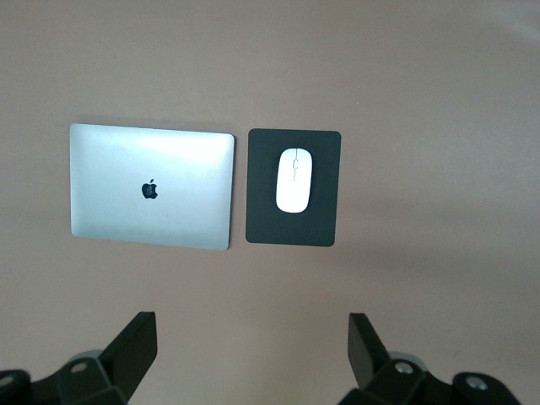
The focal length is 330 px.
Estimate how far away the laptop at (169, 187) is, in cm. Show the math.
True span ~ 30.6 cm
Opposite edges: (70, 181), (231, 192)
Span in pixels = sqrt((231 - 70)**2 + (192 - 181)**2) = 161 px
Depth = focal length * true span / span in pixels = 330 * 30.6 / 161 = 62.7 cm
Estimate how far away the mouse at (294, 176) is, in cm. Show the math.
True span ~ 11.3 cm
Opposite edges: (290, 213), (297, 149)
Span in pixels = sqrt((297 - 290)**2 + (213 - 149)**2) = 64 px
Depth = focal length * true span / span in pixels = 330 * 11.3 / 64 = 58.3 cm
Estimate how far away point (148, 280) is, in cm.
63.1
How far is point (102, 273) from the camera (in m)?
0.63
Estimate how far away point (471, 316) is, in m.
0.61
